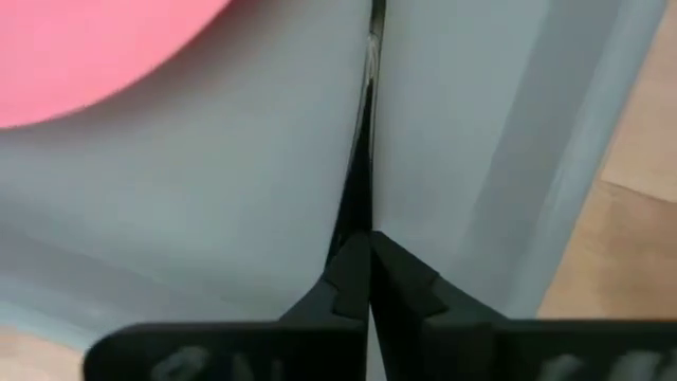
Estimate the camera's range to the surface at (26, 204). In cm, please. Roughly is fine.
14 centimetres or so.
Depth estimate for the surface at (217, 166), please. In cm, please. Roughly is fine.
It's about 13 centimetres away.
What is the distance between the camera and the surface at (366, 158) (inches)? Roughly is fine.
It's roughly 5 inches from the lens.
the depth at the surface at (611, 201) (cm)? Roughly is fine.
Somewhere near 11 centimetres.
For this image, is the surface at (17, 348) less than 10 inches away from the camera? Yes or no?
yes
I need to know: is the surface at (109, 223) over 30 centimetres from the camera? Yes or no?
no
